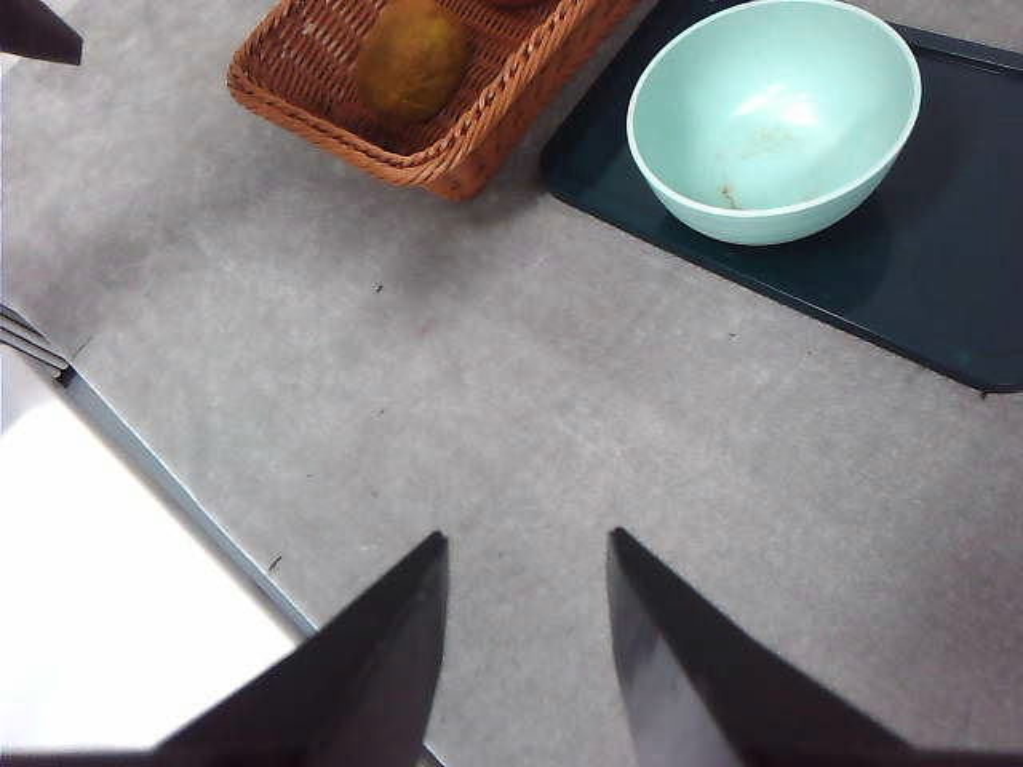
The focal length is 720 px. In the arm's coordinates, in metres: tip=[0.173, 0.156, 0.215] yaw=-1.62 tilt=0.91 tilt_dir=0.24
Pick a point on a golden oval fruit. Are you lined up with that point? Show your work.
Golden oval fruit: pixel (411, 55)
Where the gripper would land if lowered straight down: (690, 678)
Error right in the image ≈ -0.109 m
Error up in the image ≈ 0.314 m
Image right, in the arm's axes = (cos(yaw), sin(yaw)) = (cos(-1.62), sin(-1.62)) = (-0.049, -0.999)
Image up, in the arm's axes = (-sin(yaw), cos(yaw)) = (0.999, -0.049)
Move = error right × image right + error up × image up = -0.109 × (-0.049, -0.999) + 0.314 × (0.999, -0.049) = (0.319, 0.094) m
New position = tip + move = (0.173, 0.156) + (0.319, 0.094) = (0.492, 0.250) m
Distance to move = √(0.319² + 0.094²) = 0.333 m
Lined up (within 0.02 m)? 0.333 ≥ 0.02, so no
